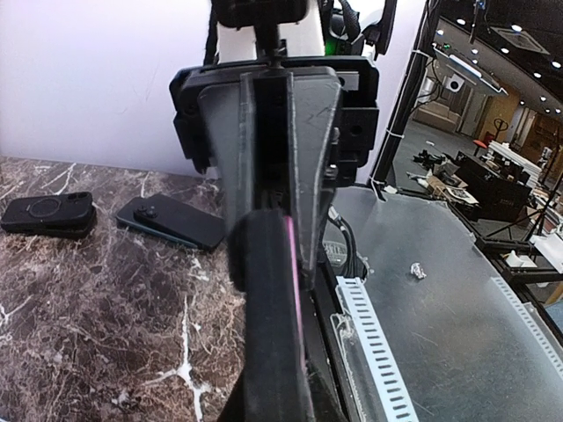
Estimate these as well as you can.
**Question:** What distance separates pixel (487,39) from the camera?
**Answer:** 396.6 cm

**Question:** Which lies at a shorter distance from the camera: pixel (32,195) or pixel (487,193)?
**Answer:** Pixel (32,195)

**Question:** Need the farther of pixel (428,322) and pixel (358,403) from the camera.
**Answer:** Pixel (428,322)

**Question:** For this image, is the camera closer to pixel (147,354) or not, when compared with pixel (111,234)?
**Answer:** Yep

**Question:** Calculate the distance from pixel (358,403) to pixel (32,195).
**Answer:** 58.4 cm

